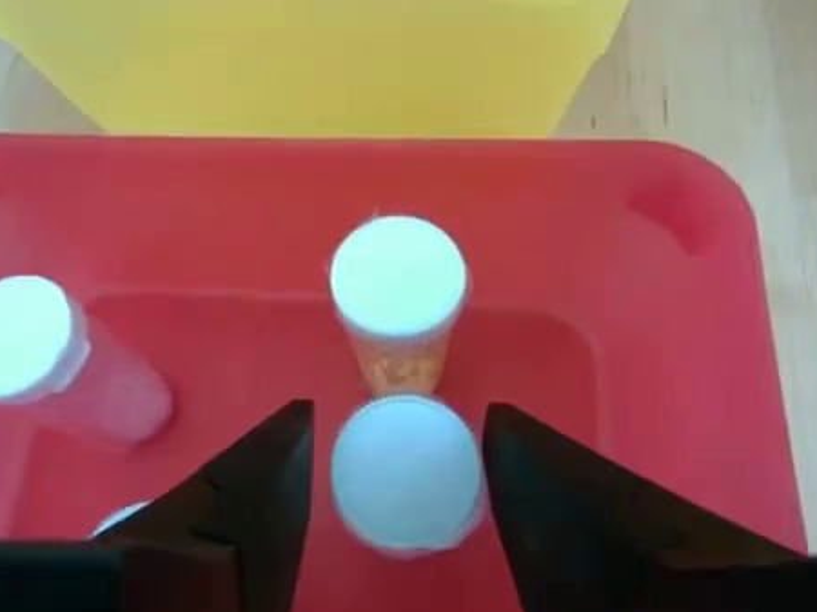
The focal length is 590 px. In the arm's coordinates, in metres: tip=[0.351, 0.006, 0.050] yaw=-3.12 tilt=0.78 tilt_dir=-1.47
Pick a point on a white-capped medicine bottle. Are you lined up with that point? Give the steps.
White-capped medicine bottle: at (396, 474)
Going straight down, the gripper lands at: (402, 433)
Offset right in the picture ≈ -0.001 m
Offset up in the picture ≈ -0.010 m
Picture right, in the arm's axes = (cos(yaw), sin(yaw)) = (cos(-3.12), sin(-3.12)) = (-1.000, -0.022)
Picture up, in the arm's axes = (-sin(yaw), cos(yaw)) = (0.022, -1.000)
Move = offset right × picture right + offset up × picture up = -0.001 × (-1.000, -0.022) + (-0.010) × (0.022, -1.000) = (0.001, 0.010) m
Goal = tip + move = (0.351, 0.006) + (0.001, 0.010) = (0.352, 0.016) m
Distance to move = √(0.001² + 0.010²) = 0.010 m
Lined up (within 0.02 m)? 0.010 < 0.02, so yes
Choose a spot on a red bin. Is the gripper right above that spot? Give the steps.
Red bin: at (670, 344)
Going straight down, the gripper lands at: (402, 433)
Offset right in the picture ≈ 0.061 m
Offset up in the picture ≈ 0.024 m
Picture right, in the arm's axes = (cos(yaw), sin(yaw)) = (cos(-3.12), sin(-3.12)) = (-1.000, -0.022)
Picture up, in the arm's axes = (-sin(yaw), cos(yaw)) = (0.022, -1.000)
Move = offset right × picture right + offset up × picture up = 0.061 × (-1.000, -0.022) + 0.024 × (0.022, -1.000) = (-0.060, -0.025) m
Goal = tip + move = (0.351, 0.006) + (-0.060, -0.025) = (0.291, -0.019) m
Distance to move = √((-0.060)² + (-0.025)²) = 0.065 m
Lined up (within 0.02 m)? 0.065 ≥ 0.02, so no
